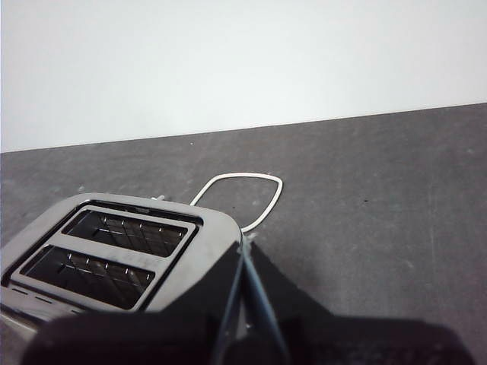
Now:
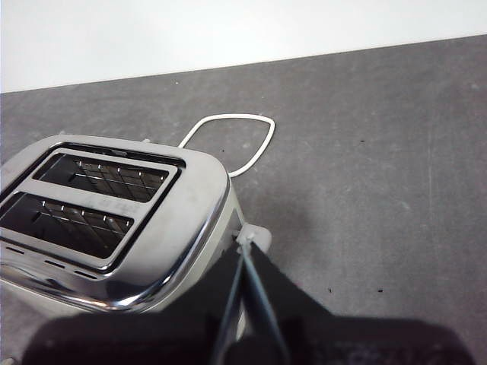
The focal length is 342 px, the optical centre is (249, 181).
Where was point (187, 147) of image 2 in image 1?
[200, 204]
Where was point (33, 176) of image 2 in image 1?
[62, 231]
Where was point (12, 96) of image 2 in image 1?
[36, 152]
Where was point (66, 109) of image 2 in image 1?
[87, 165]
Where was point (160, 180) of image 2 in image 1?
[179, 236]
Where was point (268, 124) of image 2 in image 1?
[277, 183]
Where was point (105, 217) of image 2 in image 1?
[127, 271]
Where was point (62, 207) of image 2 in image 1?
[87, 261]
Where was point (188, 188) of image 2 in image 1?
[205, 244]
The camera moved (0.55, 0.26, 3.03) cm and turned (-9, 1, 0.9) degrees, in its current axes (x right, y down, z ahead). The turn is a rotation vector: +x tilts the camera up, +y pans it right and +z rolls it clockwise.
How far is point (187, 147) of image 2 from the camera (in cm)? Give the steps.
In image 1: (200, 204)
Lens distortion: small
Without the rotation = (200, 204) rotated by (9, -1, -0.9) degrees = (194, 151)
Parallax in x = 194 - 187 = 7 px, too small to triangulate
Estimated depth ≈ 60.7 cm
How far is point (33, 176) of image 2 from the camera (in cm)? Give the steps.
In image 1: (62, 231)
Lens distortion: small
Without the rotation = (62, 231) rotated by (9, -1, -0.9) degrees = (57, 180)
Parallax in x = 57 - 33 = 24 px
Pixels from centre = 57 - 249 = -192 px
Depth = (focal length × move right - pixels from centre × move ahead) / parallax = (342 × 0.55 - (-192) × 3.03) / 24 = (188.1 - (-581.76)) / 24 = 769.86 / 24 = 32.1 cm
